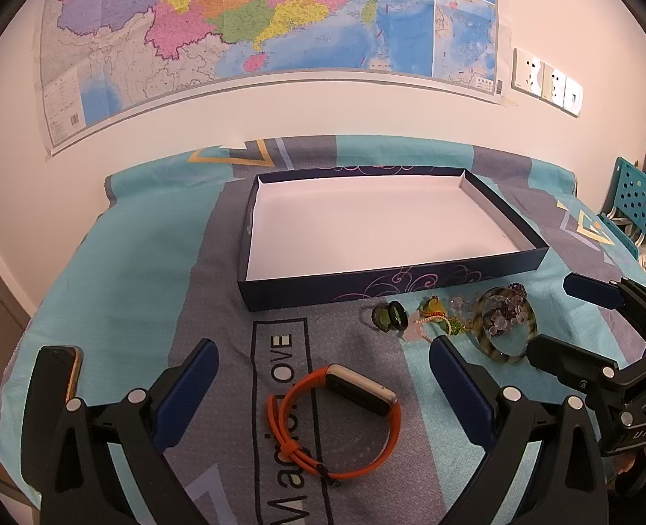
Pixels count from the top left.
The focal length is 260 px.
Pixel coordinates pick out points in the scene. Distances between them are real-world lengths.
Q: distance pixel x=324, y=124 and pixel x=327, y=62
A rough figure will do. Write numbers in words.
A: One hundred five millimetres.
Q: I want to know how far pixel x=205, y=120 is from the camera. A rough figure will do. Write numbers in words.
A: Three hundred fifty-two millimetres.
Q: Give the 3D distance separating pixel x=474, y=255 and pixel x=220, y=89. A rough figure will do. Write numbers in words.
A: Four hundred eighteen millimetres.
Q: Give me the depth of pixel x=327, y=62. A rough figure will do. Write numbers in words.
A: Three hundred eleven millimetres.
Q: How far are pixel x=387, y=447 and pixel x=205, y=120 from each other? A rough figure will do. Write numbers in words.
A: Four hundred sixty-five millimetres.
